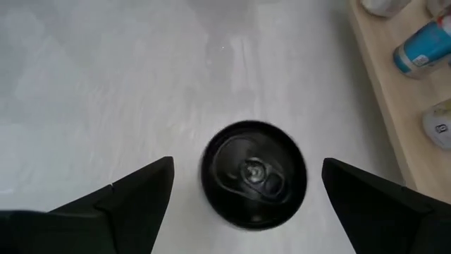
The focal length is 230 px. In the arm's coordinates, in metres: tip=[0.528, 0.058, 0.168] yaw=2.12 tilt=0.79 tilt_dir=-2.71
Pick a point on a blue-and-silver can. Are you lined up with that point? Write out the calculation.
Blue-and-silver can: at (420, 55)
Spot straight below the gripper: (222, 203)
Error right in the image: about 0.228 m
Error up in the image: about 0.162 m
Image right, in the arm's axes = (cos(yaw), sin(yaw)) = (cos(2.12), sin(2.12)) = (-0.522, 0.853)
Image up, in the arm's axes = (-sin(yaw), cos(yaw)) = (-0.853, -0.522)
Move = error right * image right + error up * image up = 0.228 * (-0.522, 0.853) + 0.162 * (-0.853, -0.522) = (-0.257, 0.110) m
New position = tip + move = (0.528, 0.058) + (-0.257, 0.110) = (0.271, 0.168) m
Length of the move = sqrt((-0.257)^2 + 0.110^2) = 0.280 m
Lined up (within 0.02 m)? 0.280 >= 0.02, so no
